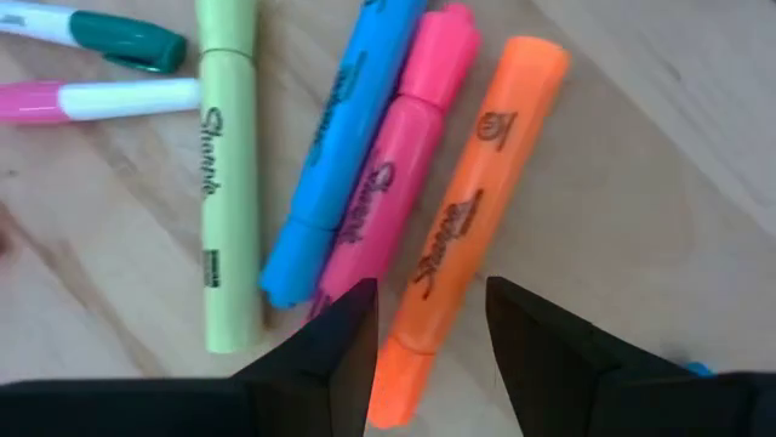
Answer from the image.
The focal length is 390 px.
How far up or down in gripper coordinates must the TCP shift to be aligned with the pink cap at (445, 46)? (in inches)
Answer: For the arm to point straight at the pink cap at (445, 46), its up/down shift in the gripper frame is 2.5 inches up.
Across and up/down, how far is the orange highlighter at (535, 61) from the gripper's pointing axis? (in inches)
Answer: Move the gripper 1.1 inches to the right and 2.4 inches up.
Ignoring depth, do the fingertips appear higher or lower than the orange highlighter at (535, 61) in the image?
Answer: The fingertips are lower in the image.
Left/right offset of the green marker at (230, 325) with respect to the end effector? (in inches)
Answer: About 2.4 inches to the left.
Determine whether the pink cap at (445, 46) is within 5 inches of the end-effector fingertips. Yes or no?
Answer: Yes
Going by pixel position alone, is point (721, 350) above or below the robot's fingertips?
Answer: In the image, point (721, 350) is below the robot's fingertips.
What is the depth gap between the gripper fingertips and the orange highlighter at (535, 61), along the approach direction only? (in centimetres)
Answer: Close to 1.8 centimetres.
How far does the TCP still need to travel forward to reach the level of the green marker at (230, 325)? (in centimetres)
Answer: Around 1.1 centimetres to go.
